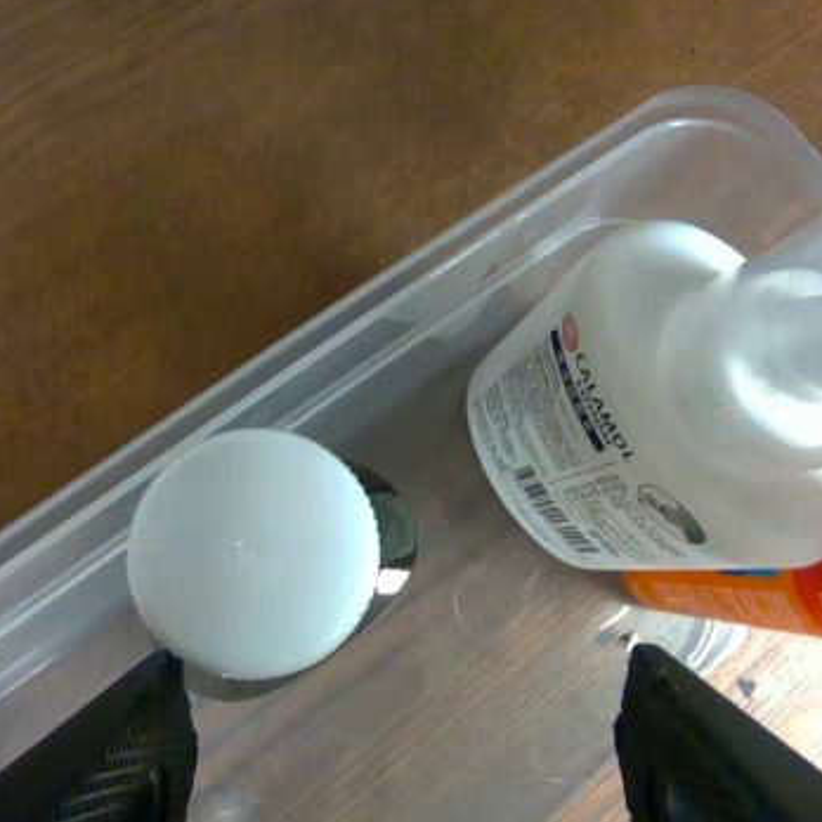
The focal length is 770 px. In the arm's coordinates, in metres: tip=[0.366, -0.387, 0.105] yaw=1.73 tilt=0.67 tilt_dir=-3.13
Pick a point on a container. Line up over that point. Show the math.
Container: at (440, 735)
Spot straight below the gripper: (358, 629)
Gap right in the picture ≈ 0.022 m
Gap up in the picture ≈ -0.028 m
Picture right, in the arm's axes = (cos(yaw), sin(yaw)) = (cos(1.73), sin(1.73)) = (-0.159, 0.987)
Picture up, in the arm's axes = (-sin(yaw), cos(yaw)) = (-0.987, -0.159)
Move = gap right · picture right + gap up · picture up = 0.022 · (-0.159, 0.987) + (-0.028) · (-0.987, -0.159) = (0.024, 0.026) m
Target = tip + move = (0.366, -0.387) + (0.024, 0.026) = (0.390, -0.361) m
Distance to move = √(0.024² + 0.026²) = 0.035 m
Lined up before the move (within 0.02 m)? 0.035 ≥ 0.02, so no
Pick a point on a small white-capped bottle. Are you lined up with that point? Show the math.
Small white-capped bottle: at (702, 381)
Spot straight below the gripper: (358, 629)
Gap right in the picture ≈ 0.041 m
Gap up in the picture ≈ 0.041 m
Picture right, in the arm's axes = (cos(yaw), sin(yaw)) = (cos(1.73), sin(1.73)) = (-0.159, 0.987)
Picture up, in the arm's axes = (-sin(yaw), cos(yaw)) = (-0.987, -0.159)
Move = gap right · picture right + gap up · picture up = 0.041 · (-0.159, 0.987) + 0.041 · (-0.987, -0.159) = (-0.047, 0.034) m
Target = tip + move = (0.366, -0.387) + (-0.047, 0.034) = (0.319, -0.353) m
Distance to move = √((-0.047)² + 0.034²) = 0.058 m
Lined up (within 0.02 m)? 0.058 ≥ 0.02, so no
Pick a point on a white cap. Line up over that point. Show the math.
White cap: at (256, 535)
Spot straight below the gripper: (358, 629)
Gap right in the picture ≈ -0.018 m
Gap up in the picture ≈ 0.018 m
Picture right, in the arm's axes = (cos(yaw), sin(yaw)) = (cos(1.73), sin(1.73)) = (-0.159, 0.987)
Picture up, in the arm's axes = (-sin(yaw), cos(yaw)) = (-0.987, -0.159)
Move = gap right · picture right + gap up · picture up = -0.018 · (-0.159, 0.987) + 0.018 · (-0.987, -0.159) = (-0.015, -0.021) m
Target = tip + move = (0.366, -0.387) + (-0.015, -0.021) = (0.351, -0.408) m
Distance to move = √((-0.015)² + (-0.021)²) = 0.026 m
Lined up before the move (within 0.02 m)? 0.026 ≥ 0.02, so no
